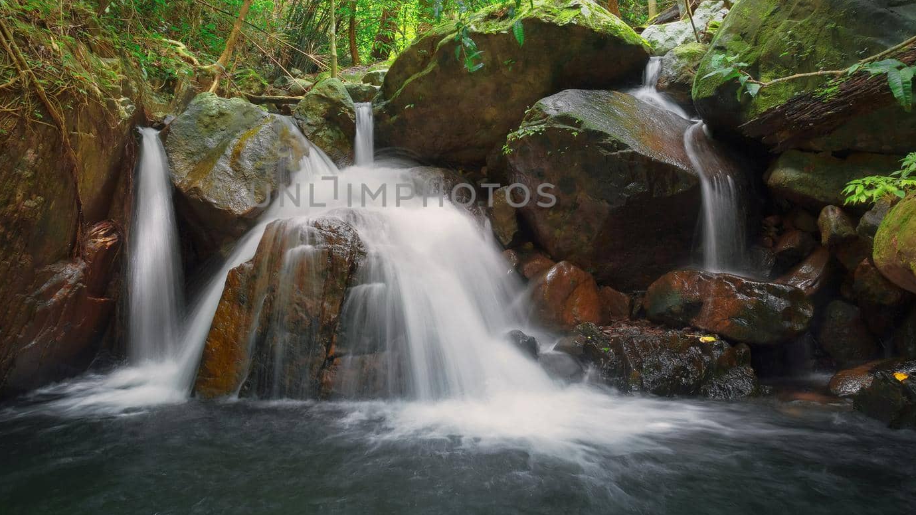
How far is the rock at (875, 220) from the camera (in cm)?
434.0
